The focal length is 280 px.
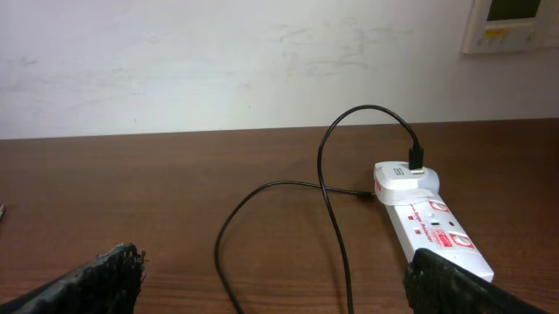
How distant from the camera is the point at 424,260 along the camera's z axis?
8.6 centimetres

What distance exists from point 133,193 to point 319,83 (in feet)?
1.32

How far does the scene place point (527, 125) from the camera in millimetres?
571

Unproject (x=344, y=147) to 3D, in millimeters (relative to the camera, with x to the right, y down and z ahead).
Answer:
(127, -16, 535)

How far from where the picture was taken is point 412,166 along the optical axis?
1.122ft

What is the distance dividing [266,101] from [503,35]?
1.521 ft

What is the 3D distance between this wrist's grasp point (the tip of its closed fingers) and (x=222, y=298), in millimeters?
214

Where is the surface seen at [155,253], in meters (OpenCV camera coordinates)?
(-0.143, 0.114, 0.332)

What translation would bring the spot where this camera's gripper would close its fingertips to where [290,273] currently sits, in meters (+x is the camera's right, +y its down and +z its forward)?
(0.014, 0.088, 0.200)

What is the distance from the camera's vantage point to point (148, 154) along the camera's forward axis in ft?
1.83

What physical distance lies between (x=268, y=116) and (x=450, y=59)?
1.244 ft

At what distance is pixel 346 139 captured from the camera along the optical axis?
56.1cm

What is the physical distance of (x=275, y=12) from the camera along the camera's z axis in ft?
1.72

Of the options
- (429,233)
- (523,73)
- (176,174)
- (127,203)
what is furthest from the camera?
(523,73)

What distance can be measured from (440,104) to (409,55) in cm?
13.1

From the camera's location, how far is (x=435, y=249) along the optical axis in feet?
0.91

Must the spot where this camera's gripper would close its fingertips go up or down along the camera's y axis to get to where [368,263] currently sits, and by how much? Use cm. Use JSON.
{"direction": "down", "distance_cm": 8.0}

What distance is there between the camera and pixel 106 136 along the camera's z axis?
65.3cm

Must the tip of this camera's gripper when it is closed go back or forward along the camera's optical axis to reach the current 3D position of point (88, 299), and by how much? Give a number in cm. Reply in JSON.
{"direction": "back", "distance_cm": 2.5}

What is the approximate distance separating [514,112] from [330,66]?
0.41 meters

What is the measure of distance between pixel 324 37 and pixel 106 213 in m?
0.48

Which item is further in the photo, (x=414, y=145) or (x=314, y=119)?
(x=314, y=119)

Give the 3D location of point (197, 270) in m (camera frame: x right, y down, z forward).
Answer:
(-0.086, 0.124, 0.306)

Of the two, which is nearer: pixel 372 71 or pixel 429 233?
pixel 429 233

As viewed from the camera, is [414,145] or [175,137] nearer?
[414,145]

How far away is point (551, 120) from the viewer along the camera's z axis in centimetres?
58.5

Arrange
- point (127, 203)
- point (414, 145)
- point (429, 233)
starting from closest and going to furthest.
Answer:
1. point (429, 233)
2. point (414, 145)
3. point (127, 203)
